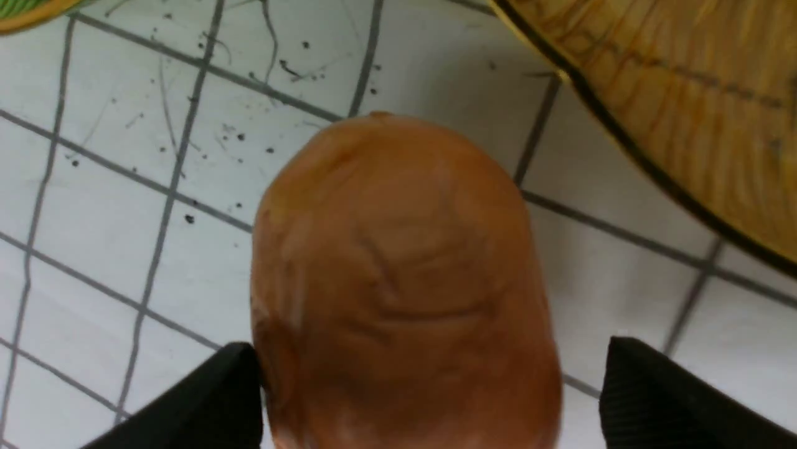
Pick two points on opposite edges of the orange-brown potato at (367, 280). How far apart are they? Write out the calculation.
True size ≈ 5.5 cm
Endpoints: (251, 280), (542, 280)
Apparent size = 542 - 251 = 291 px
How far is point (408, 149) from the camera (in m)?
0.10
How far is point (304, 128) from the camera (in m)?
0.16
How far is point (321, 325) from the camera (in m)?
0.10
